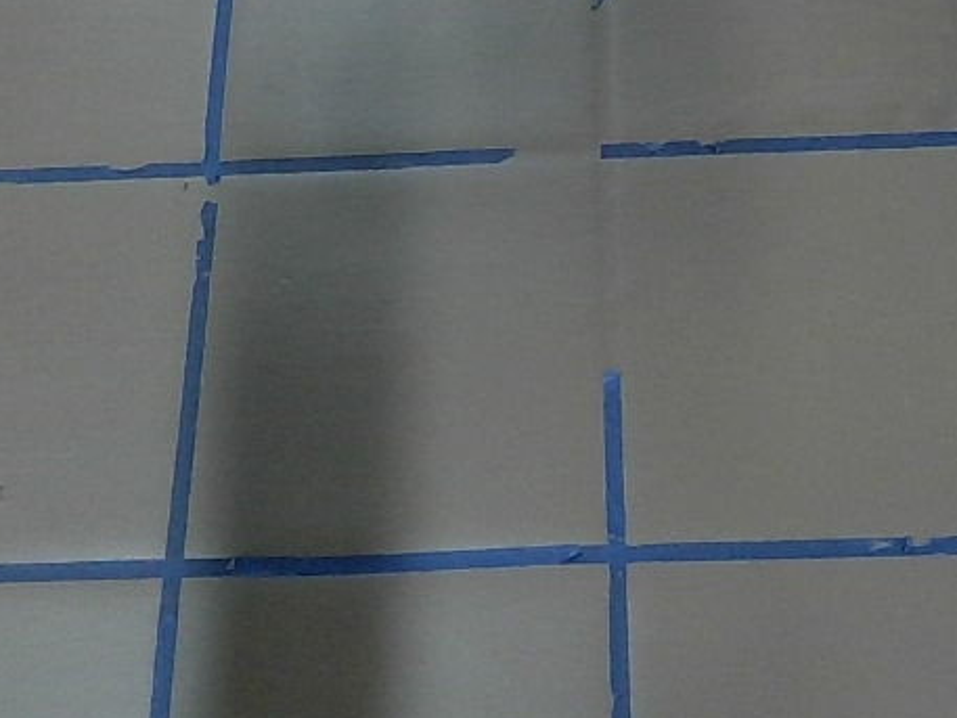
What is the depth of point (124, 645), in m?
0.779
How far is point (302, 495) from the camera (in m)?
0.804
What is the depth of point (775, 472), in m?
0.798
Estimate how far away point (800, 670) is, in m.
0.758
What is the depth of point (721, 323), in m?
0.833
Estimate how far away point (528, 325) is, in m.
0.841
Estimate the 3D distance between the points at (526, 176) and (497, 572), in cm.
23.2
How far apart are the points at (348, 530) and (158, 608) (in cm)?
10.9
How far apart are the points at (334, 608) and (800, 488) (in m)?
0.259
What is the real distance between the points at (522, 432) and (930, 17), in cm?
36.0
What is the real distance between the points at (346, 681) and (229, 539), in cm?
10.1
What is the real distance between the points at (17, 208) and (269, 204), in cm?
15.6
